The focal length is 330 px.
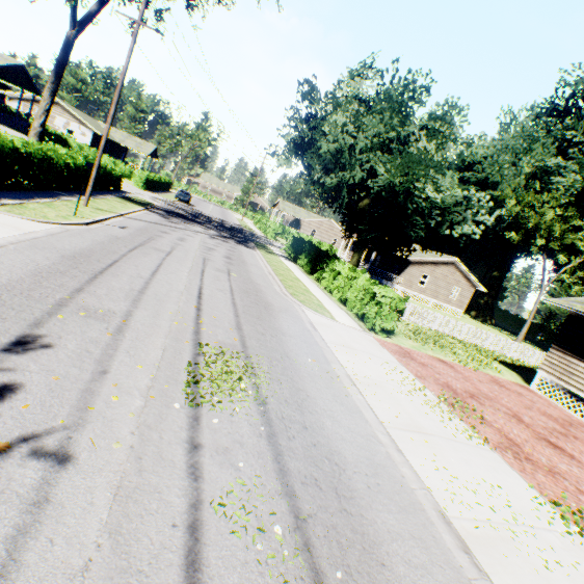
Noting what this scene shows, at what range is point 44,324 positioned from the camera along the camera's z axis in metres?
5.91

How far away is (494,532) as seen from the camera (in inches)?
205

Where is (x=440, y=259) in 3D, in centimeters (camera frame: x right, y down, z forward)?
(1766, -396, 3906)

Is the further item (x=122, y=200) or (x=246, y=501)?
(x=122, y=200)

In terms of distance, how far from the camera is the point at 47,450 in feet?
12.2

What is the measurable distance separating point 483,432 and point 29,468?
385 inches

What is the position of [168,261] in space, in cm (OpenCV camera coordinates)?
(-486, -124, 1324)

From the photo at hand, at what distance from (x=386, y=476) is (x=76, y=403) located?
474 centimetres

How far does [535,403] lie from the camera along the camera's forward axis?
568 inches

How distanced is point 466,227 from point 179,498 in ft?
64.5

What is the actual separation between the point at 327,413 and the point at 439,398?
514 centimetres

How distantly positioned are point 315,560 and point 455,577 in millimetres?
1922

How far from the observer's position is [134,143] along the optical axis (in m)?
58.6

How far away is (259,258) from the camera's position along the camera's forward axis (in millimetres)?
23989

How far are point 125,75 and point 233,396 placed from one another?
16.7 m

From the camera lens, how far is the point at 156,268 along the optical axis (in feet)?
38.2

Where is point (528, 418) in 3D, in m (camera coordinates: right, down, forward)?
(8.50, 4.51, 11.92)

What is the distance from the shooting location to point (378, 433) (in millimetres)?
6734

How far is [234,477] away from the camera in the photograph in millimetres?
4342

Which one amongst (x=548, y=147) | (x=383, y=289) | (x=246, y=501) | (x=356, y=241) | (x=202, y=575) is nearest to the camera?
(x=202, y=575)

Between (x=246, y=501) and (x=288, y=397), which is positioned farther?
(x=288, y=397)

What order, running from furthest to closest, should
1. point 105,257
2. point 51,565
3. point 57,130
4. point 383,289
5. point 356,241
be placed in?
1. point 57,130
2. point 356,241
3. point 383,289
4. point 105,257
5. point 51,565

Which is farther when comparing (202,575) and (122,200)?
(122,200)
